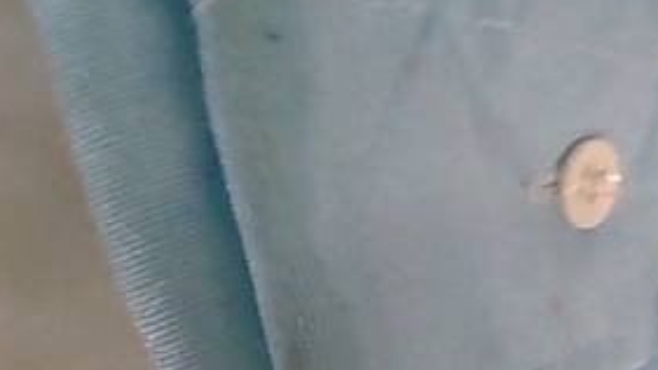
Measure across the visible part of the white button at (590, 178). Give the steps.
Real span ≈ 1.1 cm
Edges: (590, 139), (590, 228)
Span in pixels = 228 - 139 = 89 px
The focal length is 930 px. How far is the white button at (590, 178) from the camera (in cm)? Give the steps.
Distance from the camera = focal length × real span / span in pixels = 930 × 1.1 / 89 = 11.5 cm
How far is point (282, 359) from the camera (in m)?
0.08
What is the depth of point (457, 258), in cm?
10.0
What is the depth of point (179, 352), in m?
0.08
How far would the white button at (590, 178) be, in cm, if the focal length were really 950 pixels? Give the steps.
Distance from the camera = focal length × real span / span in pixels = 950 × 1.1 / 89 = 11.7 cm
